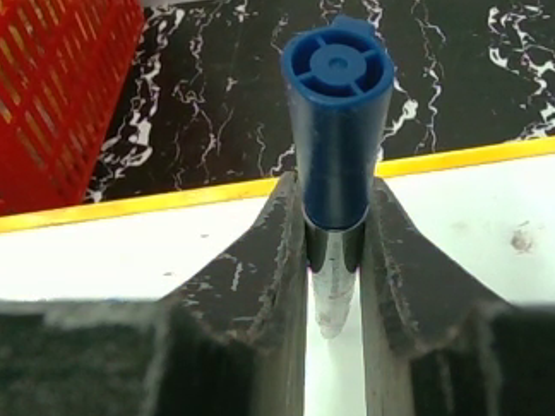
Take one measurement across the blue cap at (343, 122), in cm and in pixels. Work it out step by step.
Physical span ≈ 1.2 cm
Endpoints: (293, 130), (386, 116)
Apparent span = sqrt((386 - 293)^2 + (130 - 116)^2) = 94 px
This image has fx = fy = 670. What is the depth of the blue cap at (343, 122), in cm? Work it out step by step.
Distance = focal length * physical span / apparent span = 670 * 1.2 / 94 = 8.6 cm
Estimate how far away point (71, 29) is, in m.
0.490
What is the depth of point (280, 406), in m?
0.076
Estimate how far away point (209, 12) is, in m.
0.658
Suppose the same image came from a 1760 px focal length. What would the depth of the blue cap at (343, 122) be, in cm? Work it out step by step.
Distance = focal length * physical span / apparent span = 1760 * 1.2 / 94 = 22.5 cm
